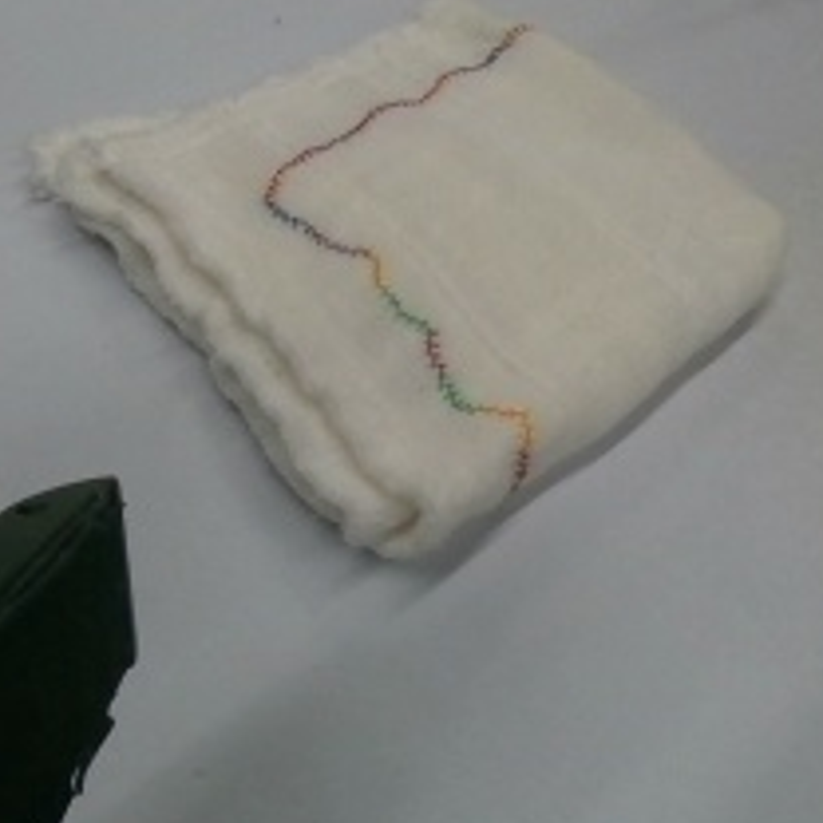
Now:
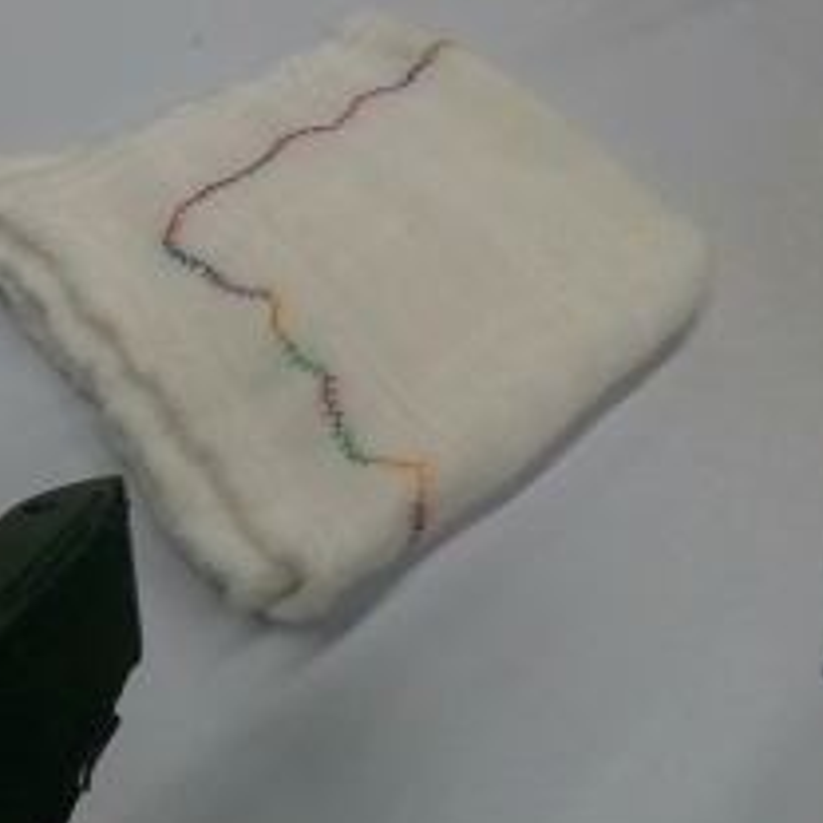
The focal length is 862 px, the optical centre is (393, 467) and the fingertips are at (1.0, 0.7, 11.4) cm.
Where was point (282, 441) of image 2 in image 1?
[391, 388]
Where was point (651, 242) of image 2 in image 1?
[731, 219]
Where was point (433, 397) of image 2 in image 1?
[532, 353]
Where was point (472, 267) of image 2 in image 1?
[563, 234]
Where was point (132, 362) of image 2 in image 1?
[242, 310]
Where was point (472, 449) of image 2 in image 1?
[572, 401]
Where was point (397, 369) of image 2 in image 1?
[497, 326]
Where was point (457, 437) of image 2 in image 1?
[557, 390]
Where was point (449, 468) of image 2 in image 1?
[551, 419]
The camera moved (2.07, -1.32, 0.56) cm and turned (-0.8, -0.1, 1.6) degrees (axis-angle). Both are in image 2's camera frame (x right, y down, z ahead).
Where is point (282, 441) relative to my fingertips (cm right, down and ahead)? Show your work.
Match in image 1: (391, 388)
Lens distortion: small
With the camera's turn undone = (391, 388) rotated by (0.8, 0.1, -1.6) degrees = (390, 376)
Shift in x = 390 - 282 = 108 px
Pixels from centre = 390 - 393 = -3 px
Depth = (focal length × move right - pixels from centre × move ahead) / shift = (862 × 2.07 - (-3) × 0.56) / 108 = (1784.34 - (-1.68)) / 108 = 1786.02 / 108 = 16.5 cm
Right of the camera = (x - centre x) × depth / focal length = (282 - 393) × 16.5 / 862 = -2.1 cm
Down from the camera = (y - centre y) × depth / focal length = (441 - 467) × 16.5 / 862 = -0.5 cm
From the fingertips = (right, down, depth) - fingertips = (-2.1, -0.5, 16.5) - (1.0, 0.7, 11.4) = (-3.1, -1.2, 5.1) cm
If I closed now, would that point be between the fingertips? no
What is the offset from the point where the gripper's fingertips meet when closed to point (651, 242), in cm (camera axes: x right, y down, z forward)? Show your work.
Match in image 1: (731, 219)
Lens distortion: small
With the camera's turn undone = (731, 219) rotated by (0.8, 0.1, -1.6) degrees = (727, 196)
Shift in x = 727 - 651 = 76 px
Pixels from centre = 727 - 393 = 334 px
Depth = (focal length × move right - pixels from centre × move ahead) / shift = (862 × 2.07 - 334 × 0.56) / 76 = (1784.34 - 187.04) / 76 = 1597.3 / 76 = 21.0 cm
Right of the camera = (x - centre x) × depth / focal length = (651 - 393) × 21.0 / 862 = 6.3 cm
Down from the camera = (y - centre y) × depth / focal length = (242 - 467) × 21.0 / 862 = -5.5 cm
From the fingertips = (right, down, depth) - fingertips = (6.3, -5.5, 21.0) - (1.0, 0.7, 11.4) = (5.3, -6.2, 9.6) cm
If I closed now, would that point be between the fingertips? no
